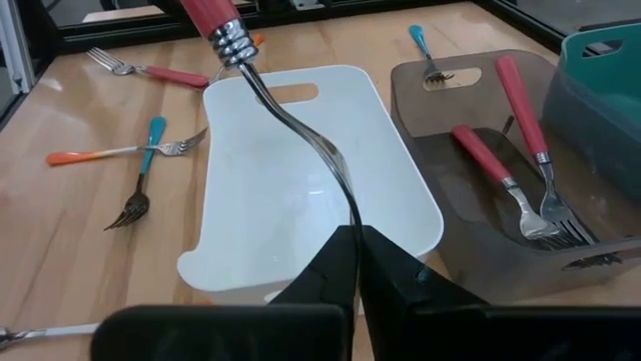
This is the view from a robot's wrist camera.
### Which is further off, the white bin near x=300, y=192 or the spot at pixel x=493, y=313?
The white bin near x=300, y=192, I'd say.

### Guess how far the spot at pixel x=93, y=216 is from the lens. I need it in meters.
Approximately 0.284 meters.

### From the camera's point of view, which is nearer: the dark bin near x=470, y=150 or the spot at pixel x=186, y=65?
That's the dark bin near x=470, y=150.

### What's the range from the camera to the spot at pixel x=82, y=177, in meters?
Depth: 0.317 meters.

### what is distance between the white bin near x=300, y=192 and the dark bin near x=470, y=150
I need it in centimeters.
Roughly 16.5 centimeters.

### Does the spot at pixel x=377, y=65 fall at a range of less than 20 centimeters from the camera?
No

